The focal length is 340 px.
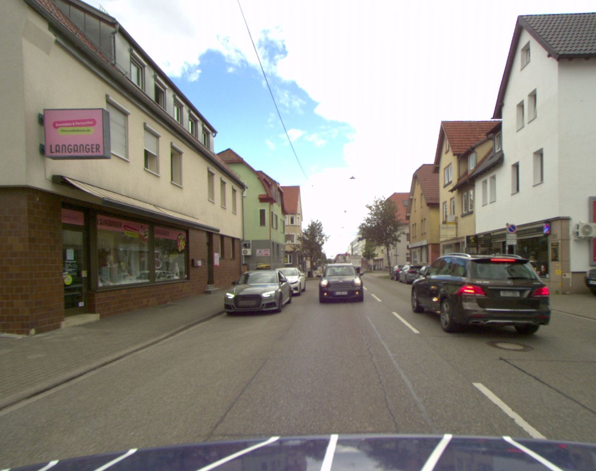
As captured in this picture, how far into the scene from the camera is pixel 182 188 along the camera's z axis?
1459 cm

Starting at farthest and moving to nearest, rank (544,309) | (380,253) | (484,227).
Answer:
(380,253)
(484,227)
(544,309)

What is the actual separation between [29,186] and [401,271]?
23.8 metres

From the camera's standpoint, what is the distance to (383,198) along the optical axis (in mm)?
35998

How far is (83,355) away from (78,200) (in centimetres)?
411

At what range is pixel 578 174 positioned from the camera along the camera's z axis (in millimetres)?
12805

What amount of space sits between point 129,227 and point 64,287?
118 inches

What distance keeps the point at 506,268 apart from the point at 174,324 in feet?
27.7

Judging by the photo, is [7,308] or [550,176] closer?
[7,308]

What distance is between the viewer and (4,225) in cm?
769

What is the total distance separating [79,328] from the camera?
346 inches

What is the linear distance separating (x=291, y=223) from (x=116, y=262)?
4393cm

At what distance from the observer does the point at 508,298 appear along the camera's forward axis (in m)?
5.09

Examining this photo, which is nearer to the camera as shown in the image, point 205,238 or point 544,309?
point 544,309

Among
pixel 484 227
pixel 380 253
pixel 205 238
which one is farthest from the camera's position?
pixel 380 253

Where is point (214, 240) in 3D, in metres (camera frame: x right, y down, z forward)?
(-4.17, 0.35, 18.24)

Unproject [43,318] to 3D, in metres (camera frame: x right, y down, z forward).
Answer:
(-5.46, 1.85, 7.88)

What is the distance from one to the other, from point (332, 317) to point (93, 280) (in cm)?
656

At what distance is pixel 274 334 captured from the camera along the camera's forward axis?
26.4 feet

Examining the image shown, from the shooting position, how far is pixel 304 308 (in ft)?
41.3

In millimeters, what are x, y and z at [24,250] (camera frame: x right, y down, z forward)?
(-5555, 365, 7642)

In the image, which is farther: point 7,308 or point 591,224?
point 591,224

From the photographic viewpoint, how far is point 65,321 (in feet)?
28.6
